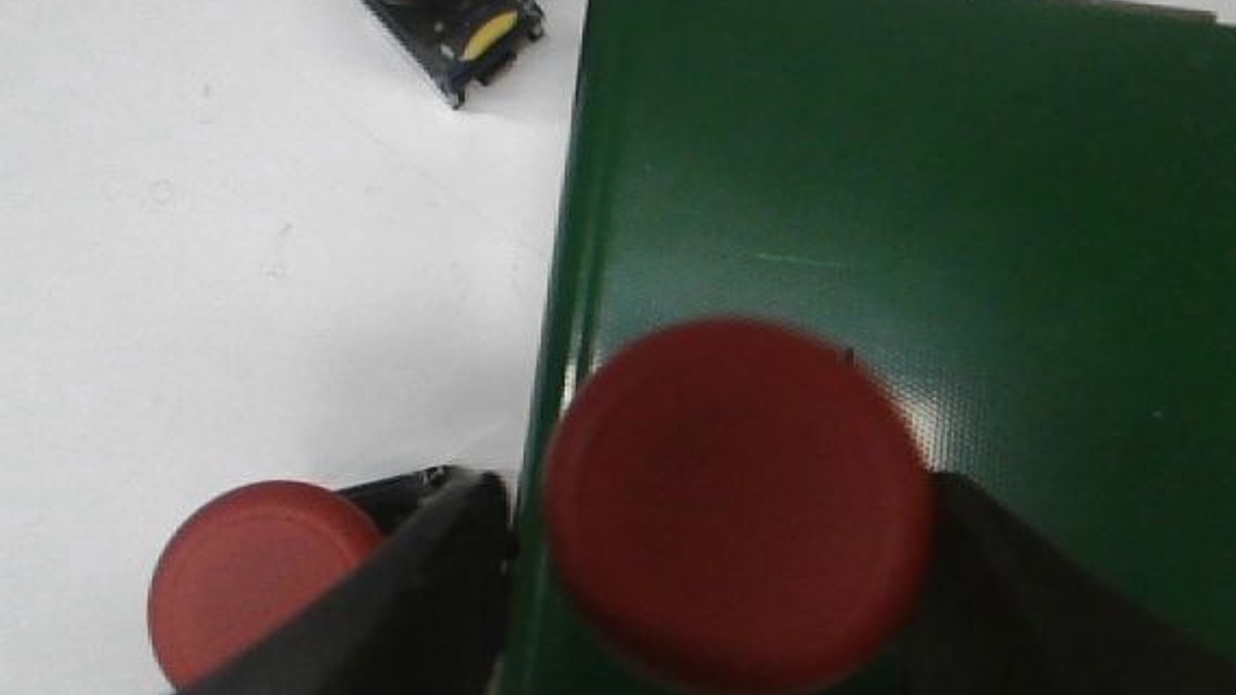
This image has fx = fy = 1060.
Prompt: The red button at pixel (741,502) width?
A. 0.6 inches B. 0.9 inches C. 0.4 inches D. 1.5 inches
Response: D.

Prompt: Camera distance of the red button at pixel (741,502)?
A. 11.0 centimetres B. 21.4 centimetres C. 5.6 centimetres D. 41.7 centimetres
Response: A.

